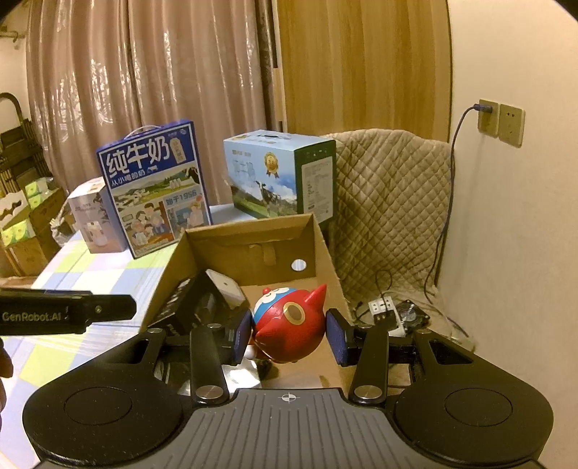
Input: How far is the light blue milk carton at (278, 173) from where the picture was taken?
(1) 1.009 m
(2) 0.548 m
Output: 2
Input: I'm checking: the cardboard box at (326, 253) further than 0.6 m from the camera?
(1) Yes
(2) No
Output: 2
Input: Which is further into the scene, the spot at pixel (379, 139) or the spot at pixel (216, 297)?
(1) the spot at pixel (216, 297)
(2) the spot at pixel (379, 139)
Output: 2
